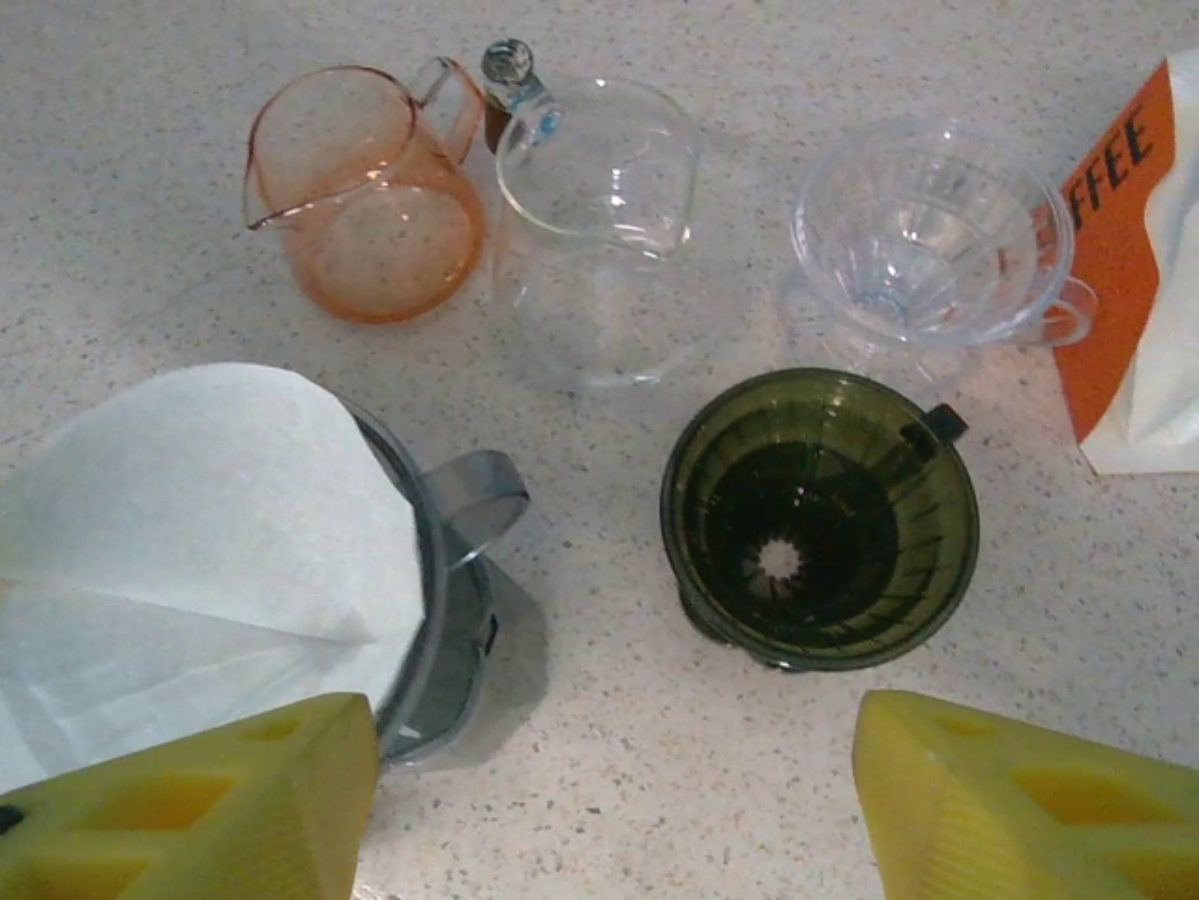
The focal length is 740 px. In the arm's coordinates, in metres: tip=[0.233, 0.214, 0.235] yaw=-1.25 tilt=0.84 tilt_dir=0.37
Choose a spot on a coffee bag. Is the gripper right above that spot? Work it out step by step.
Coffee bag: at (1134, 265)
Where the gripper would land: (643, 746)
Gap right in the image ≈ 0.198 m
Gap up in the image ≈ 0.172 m
Image right, in the arm's axes = (cos(yaw), sin(yaw)) = (cos(-1.25), sin(-1.25)) = (0.315, -0.949)
Image up, in the arm's axes = (-sin(yaw), cos(yaw)) = (0.949, 0.315)
Move = gap right · image right + gap up · image up = 0.198 · (0.315, -0.949) + 0.172 · (0.949, 0.315) = (0.226, -0.134) m
Target = tip + move = (0.233, 0.214) + (0.226, -0.134) = (0.459, 0.080) m
Distance to move = √(0.226² + (-0.134)²) = 0.263 m
Lined up (within 0.02 m)? 0.263 ≥ 0.02, so no
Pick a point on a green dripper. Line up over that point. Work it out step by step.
Green dripper: at (821, 514)
Where the gripper would land: (643, 746)
Gap right in the image ≈ 0.077 m
Gap up in the image ≈ 0.089 m
Image right, in the arm's axes = (cos(yaw), sin(yaw)) = (cos(-1.25), sin(-1.25)) = (0.315, -0.949)
Image up, in the arm's axes = (-sin(yaw), cos(yaw)) = (0.949, 0.315)
Move = gap right · image right + gap up · image up = 0.077 · (0.315, -0.949) + 0.089 · (0.949, 0.315) = (0.109, -0.045) m
Target = tip + move = (0.233, 0.214) + (0.109, -0.045) = (0.342, 0.169) m
Distance to move = √(0.109² + (-0.045)²) = 0.118 m
Lined up to begin with (within 0.02 m)? 0.118 ≥ 0.02, so no
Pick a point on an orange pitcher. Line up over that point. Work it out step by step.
Orange pitcher: at (364, 197)
Where the gripper would land: (643, 746)
Gap right in the image ≈ -0.147 m
Gap up in the image ≈ 0.286 m
Image right, in the arm's axes = (cos(yaw), sin(yaw)) = (cos(-1.25), sin(-1.25)) = (0.315, -0.949)
Image up, in the arm's axes = (-sin(yaw), cos(yaw)) = (0.949, 0.315)
Move = gap right · image right + gap up · image up = -0.147 · (0.315, -0.949) + 0.286 · (0.949, 0.315) = (0.225, 0.230) m
Target = tip + move = (0.233, 0.214) + (0.225, 0.230) = (0.458, 0.444) m
Distance to move = √(0.225² + 0.230²) = 0.322 m
Lined up to begin with (within 0.02 m)? 0.322 ≥ 0.02, so no
